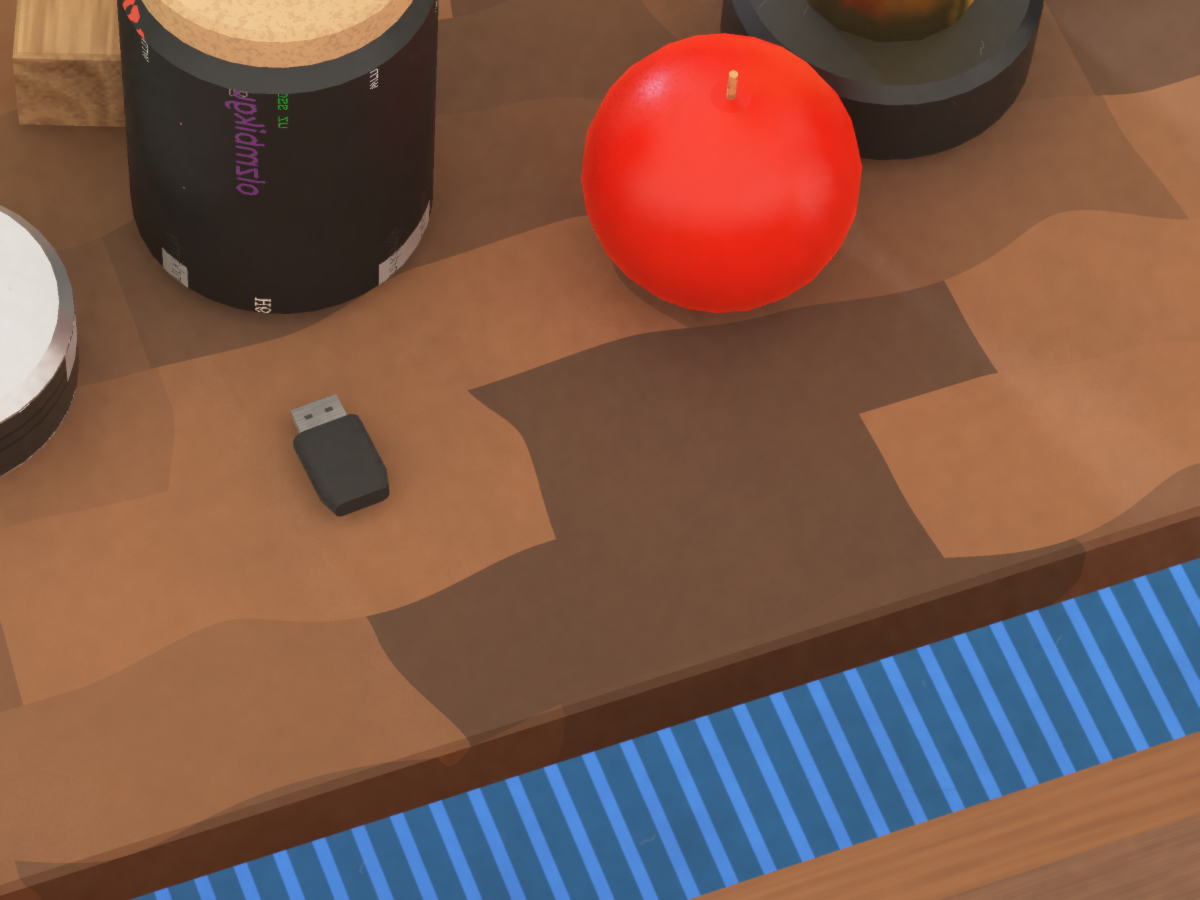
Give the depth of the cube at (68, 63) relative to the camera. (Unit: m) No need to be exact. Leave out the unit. 1.3
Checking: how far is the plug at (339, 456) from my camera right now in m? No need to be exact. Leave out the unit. 1.2
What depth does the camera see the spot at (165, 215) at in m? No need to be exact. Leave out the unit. 1.2
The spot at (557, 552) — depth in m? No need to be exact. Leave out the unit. 1.2
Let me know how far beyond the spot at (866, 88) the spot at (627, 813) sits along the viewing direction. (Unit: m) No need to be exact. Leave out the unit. 0.9
